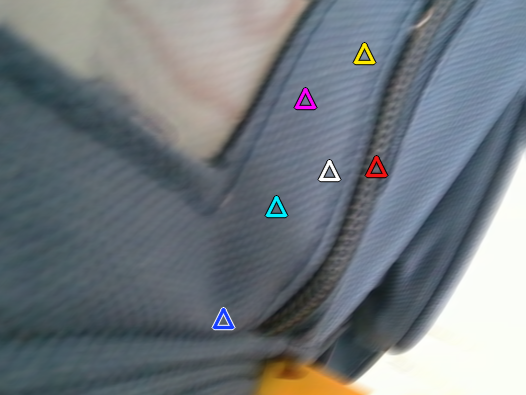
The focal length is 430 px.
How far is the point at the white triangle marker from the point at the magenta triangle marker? 1.5 cm
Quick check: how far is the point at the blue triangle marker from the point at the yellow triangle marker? 5.4 cm
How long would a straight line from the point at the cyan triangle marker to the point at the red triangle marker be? 2.6 cm
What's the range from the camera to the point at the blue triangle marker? 7.1 cm
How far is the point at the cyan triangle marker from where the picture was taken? 7.5 cm
